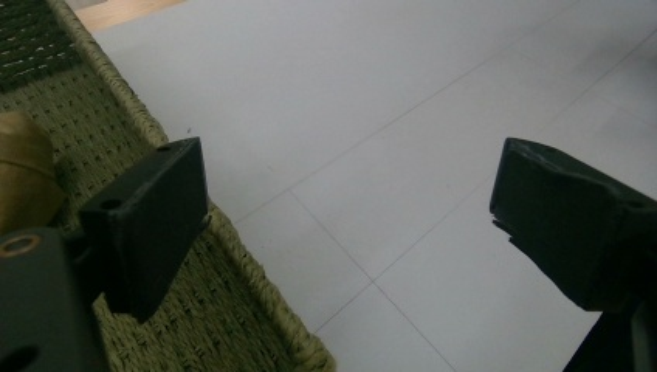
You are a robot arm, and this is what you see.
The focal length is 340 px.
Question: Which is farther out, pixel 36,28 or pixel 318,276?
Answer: pixel 36,28

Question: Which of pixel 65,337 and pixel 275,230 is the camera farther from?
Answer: pixel 275,230

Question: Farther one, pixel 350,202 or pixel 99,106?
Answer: pixel 99,106

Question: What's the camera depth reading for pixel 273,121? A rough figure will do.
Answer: 29 cm

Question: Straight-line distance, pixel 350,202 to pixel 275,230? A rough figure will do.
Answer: 6 cm

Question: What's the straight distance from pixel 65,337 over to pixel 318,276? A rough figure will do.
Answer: 18 cm

